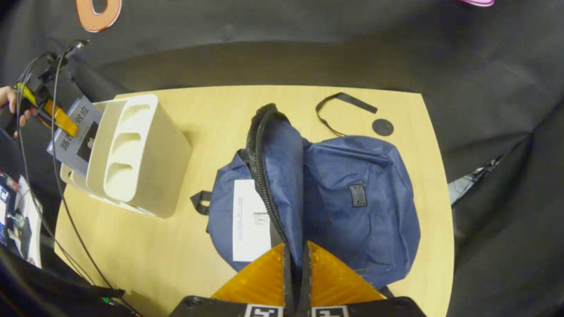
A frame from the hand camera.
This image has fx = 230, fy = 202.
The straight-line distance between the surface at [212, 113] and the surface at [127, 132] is 28 centimetres.
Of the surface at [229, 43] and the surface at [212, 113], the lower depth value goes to the surface at [229, 43].
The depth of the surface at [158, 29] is 47 centimetres.
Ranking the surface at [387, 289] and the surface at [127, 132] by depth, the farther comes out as the surface at [127, 132].
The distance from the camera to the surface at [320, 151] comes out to 45 centimetres.
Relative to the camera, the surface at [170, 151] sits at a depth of 46 centimetres.
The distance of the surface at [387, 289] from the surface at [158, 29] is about 90 centimetres.
